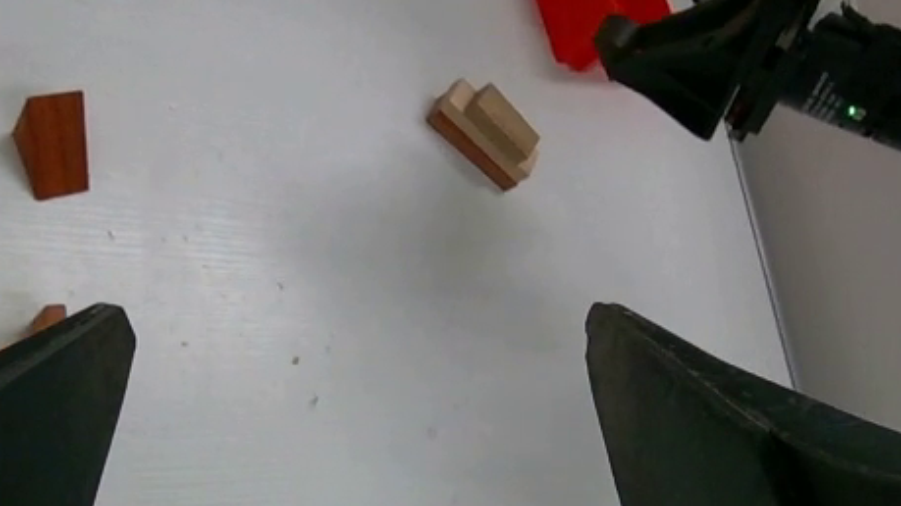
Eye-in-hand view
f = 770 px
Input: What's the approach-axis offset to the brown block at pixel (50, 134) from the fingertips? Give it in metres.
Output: around 0.207 m
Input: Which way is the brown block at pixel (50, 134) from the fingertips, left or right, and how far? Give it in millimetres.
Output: left: 166 mm
